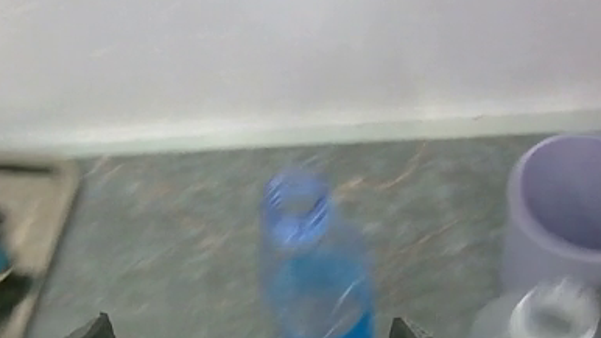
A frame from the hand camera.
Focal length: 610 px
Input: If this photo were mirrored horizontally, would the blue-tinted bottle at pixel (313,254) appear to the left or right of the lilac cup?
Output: right
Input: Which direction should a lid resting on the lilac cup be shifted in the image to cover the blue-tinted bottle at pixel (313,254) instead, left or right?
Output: left
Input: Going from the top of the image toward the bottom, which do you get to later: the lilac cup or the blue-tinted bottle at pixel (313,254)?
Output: the blue-tinted bottle
